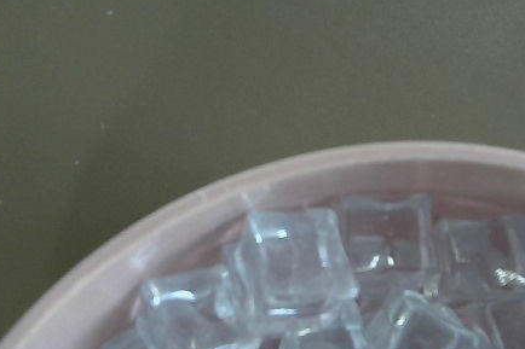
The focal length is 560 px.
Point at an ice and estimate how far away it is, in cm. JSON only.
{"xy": [194, 337], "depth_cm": 13.1}
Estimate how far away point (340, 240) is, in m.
0.137
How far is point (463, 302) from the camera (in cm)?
14.2
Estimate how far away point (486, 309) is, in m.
0.141
